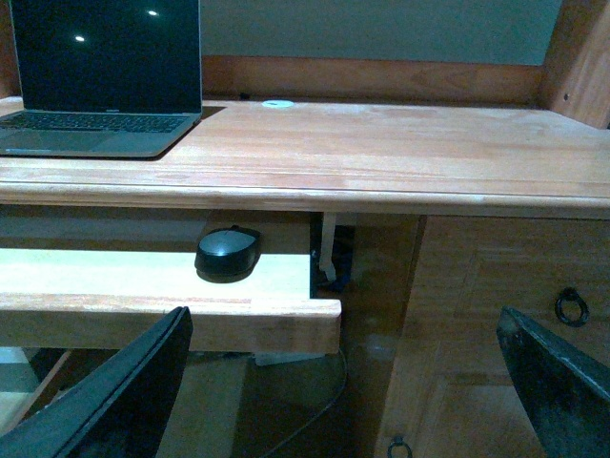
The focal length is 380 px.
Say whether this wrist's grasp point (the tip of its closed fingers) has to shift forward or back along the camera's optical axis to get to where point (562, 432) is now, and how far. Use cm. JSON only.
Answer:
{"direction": "back", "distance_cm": 2.3}

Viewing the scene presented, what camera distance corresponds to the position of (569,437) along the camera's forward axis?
7.6 cm

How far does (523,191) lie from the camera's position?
15.12 inches

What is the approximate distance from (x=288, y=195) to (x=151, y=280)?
0.530 feet

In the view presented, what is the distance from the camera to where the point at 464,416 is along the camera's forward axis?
589mm

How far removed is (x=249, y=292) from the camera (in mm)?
364

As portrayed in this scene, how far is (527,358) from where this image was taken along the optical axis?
3.45 inches

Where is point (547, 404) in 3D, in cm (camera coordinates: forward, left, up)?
(8.2, -5.3, -3.7)

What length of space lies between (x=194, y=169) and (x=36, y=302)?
0.644 ft

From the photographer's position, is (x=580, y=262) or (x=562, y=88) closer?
(x=580, y=262)

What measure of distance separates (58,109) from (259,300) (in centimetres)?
54.9

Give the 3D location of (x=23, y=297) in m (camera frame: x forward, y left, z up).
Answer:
(0.321, 0.241, -0.054)

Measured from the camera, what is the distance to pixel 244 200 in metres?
0.38

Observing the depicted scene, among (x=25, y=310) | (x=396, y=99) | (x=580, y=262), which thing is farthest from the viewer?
(x=396, y=99)

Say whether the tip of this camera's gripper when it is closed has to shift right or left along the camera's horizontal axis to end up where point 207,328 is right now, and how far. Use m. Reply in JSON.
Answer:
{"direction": "left", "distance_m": 0.090}

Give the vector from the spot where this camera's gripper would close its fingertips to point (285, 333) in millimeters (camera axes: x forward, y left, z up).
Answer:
(218, 25, -61)

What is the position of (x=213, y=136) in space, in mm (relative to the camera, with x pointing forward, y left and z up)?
(533, 130, 136)

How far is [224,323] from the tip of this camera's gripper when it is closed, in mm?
235

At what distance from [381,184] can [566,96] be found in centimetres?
54.7

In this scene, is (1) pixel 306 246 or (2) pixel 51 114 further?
(2) pixel 51 114

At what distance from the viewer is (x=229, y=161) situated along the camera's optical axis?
445mm

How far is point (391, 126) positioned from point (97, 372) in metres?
0.60

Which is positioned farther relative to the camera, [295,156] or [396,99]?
[396,99]

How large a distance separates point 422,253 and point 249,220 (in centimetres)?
21.2

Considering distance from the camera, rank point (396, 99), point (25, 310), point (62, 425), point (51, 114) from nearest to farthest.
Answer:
point (62, 425)
point (25, 310)
point (51, 114)
point (396, 99)

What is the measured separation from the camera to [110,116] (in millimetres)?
578

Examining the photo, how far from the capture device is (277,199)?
1.253ft
